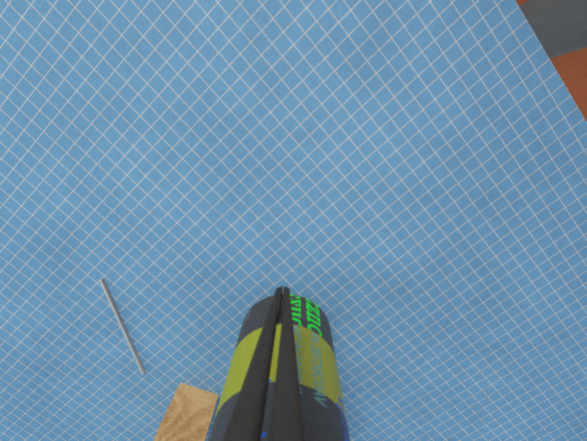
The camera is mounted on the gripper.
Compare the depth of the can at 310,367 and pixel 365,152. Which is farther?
pixel 365,152
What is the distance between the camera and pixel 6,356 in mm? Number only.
225
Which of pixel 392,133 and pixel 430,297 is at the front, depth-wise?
pixel 392,133
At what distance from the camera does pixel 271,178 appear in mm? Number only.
184
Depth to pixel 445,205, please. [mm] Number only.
188
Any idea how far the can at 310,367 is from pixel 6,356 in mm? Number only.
251
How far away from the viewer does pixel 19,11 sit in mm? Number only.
159
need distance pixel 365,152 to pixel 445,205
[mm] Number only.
64
